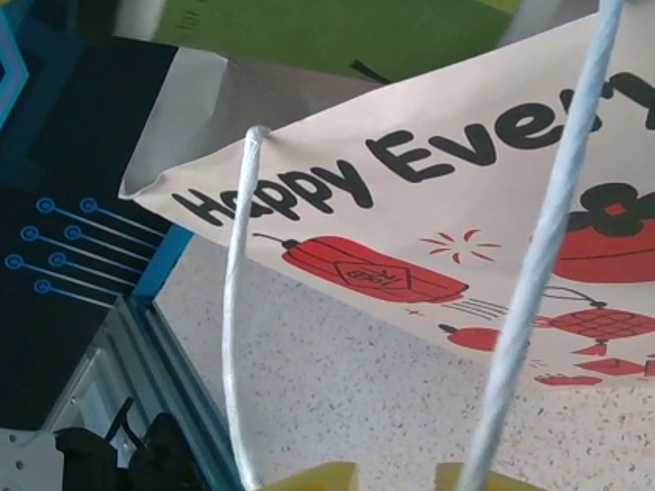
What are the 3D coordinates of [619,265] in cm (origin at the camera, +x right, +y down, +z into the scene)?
(8.0, 0.5, 16.1)

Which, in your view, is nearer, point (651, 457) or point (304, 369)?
point (651, 457)

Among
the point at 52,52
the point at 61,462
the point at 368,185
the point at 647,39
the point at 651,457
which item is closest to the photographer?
the point at 647,39

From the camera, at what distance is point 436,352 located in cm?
40.7

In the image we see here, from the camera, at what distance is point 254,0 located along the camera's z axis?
0.135 m

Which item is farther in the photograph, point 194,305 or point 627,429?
point 194,305

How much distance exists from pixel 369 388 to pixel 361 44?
32.6 cm

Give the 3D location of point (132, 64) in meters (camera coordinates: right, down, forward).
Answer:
(-0.204, -0.190, 0.672)

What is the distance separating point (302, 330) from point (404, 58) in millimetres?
377

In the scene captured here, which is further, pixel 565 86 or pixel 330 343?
pixel 330 343

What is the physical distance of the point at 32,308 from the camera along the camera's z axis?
0.732 metres

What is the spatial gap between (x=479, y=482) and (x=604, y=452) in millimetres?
275

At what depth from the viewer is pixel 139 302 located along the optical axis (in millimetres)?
757

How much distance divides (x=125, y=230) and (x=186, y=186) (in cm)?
61.2

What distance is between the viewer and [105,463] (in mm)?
472

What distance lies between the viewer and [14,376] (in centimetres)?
75.8

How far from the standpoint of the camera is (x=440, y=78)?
10.8 centimetres

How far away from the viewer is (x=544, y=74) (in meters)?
0.101

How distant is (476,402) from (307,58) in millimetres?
280

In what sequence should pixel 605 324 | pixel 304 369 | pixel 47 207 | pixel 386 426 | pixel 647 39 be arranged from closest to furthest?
1. pixel 647 39
2. pixel 605 324
3. pixel 386 426
4. pixel 304 369
5. pixel 47 207

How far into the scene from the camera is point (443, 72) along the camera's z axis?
10.7cm

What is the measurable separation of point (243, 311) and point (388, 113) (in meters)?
0.482

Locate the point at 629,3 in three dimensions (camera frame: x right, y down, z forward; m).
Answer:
(0.043, -0.035, 0.084)
